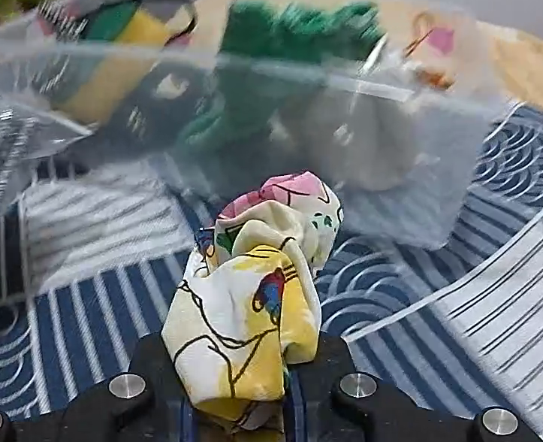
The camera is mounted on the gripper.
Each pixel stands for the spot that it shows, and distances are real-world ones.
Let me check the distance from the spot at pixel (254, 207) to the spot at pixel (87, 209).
approx. 12.5 centimetres

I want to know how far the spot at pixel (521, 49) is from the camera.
approx. 69.0 centimetres

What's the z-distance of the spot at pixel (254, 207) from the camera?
approx. 11.9 centimetres

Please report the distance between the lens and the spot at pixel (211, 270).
approx. 10.8 centimetres

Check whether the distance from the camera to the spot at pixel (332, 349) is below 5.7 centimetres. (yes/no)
no

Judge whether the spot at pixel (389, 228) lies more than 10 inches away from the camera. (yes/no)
no

